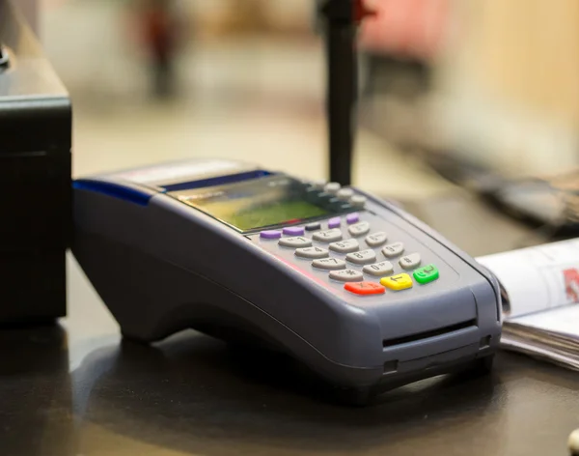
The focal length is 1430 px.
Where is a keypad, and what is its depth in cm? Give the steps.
Pixel: (355, 252)
Opposite edges: (262, 231), (436, 279)
Apparent size = √((436 − 262)² + (279 − 231)²) = 180 px
True size ≈ 8.7 cm
Distance from the camera = focal length × true size ÷ apparent size = 1430 × 8.7 ÷ 180 = 69.1 cm
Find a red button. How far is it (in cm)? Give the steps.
Pixel: (365, 288)
Opposite edges: (344, 287), (384, 289)
Apparent size = √((384 − 344)² + (289 − 287)²) = 40 px
True size ≈ 1.9 cm
Distance from the camera = focal length × true size ÷ apparent size = 1430 × 1.9 ÷ 40 = 67.9 cm
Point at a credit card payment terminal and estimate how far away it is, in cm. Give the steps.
Pixel: (284, 270)
Opposite edges: (75, 217), (498, 327)
Apparent size = √((498 − 75)² + (327 − 217)²) = 437 px
True size ≈ 21.4 cm
Distance from the camera = focal length × true size ÷ apparent size = 1430 × 21.4 ÷ 437 = 70.0 cm
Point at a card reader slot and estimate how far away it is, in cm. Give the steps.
Pixel: (429, 333)
Opposite edges: (382, 345), (476, 322)
Apparent size = √((476 − 382)² + (345 − 322)²) = 97 px
True size ≈ 4.5 cm
Distance from the camera = focal length × true size ÷ apparent size = 1430 × 4.5 ÷ 97 = 66.3 cm
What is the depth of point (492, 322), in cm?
68.7
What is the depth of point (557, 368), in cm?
72.4
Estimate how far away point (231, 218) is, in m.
0.72
